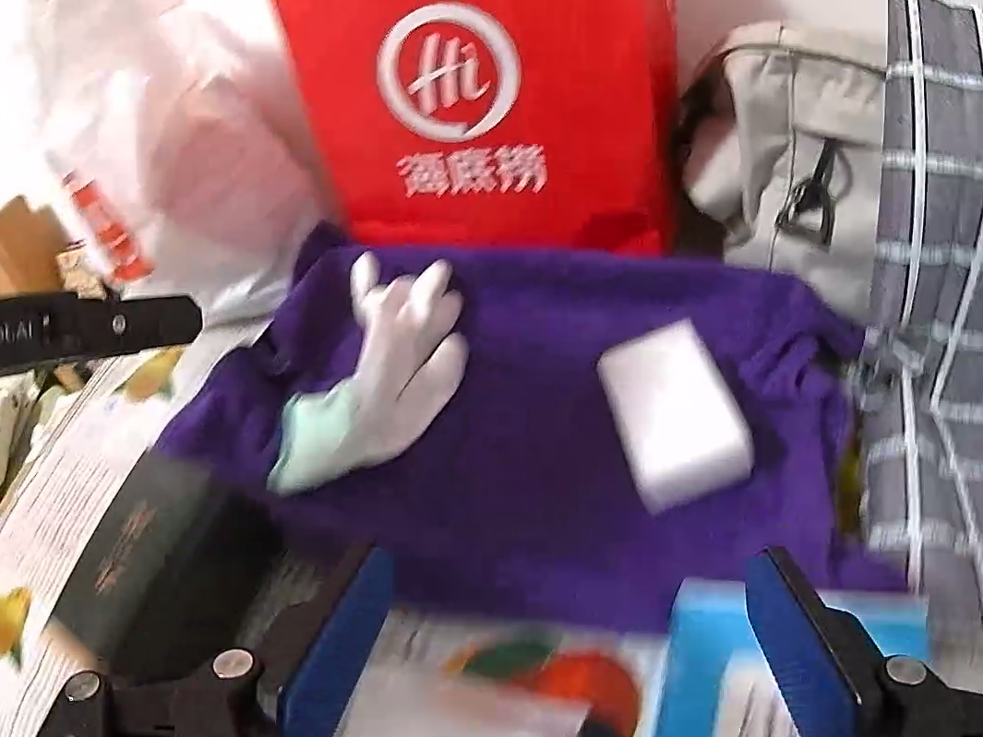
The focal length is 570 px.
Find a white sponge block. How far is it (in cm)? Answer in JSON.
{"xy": [681, 426], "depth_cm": 24.3}
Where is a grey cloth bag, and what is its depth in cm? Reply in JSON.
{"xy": [784, 105], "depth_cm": 26.4}
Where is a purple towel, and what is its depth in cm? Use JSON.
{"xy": [511, 509], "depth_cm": 26.2}
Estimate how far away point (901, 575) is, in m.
0.19
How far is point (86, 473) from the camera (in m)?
0.32
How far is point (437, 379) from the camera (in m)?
0.31
